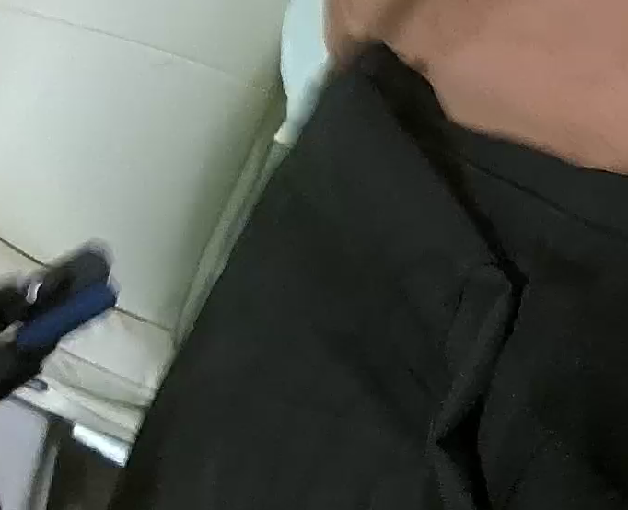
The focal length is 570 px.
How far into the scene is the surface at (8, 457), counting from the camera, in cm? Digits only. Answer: 47.1
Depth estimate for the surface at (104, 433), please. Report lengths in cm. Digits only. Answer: 55.2
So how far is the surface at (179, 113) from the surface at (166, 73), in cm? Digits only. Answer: 4.6
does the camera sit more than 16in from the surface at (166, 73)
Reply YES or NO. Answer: YES
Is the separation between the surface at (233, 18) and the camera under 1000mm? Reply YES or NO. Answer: YES
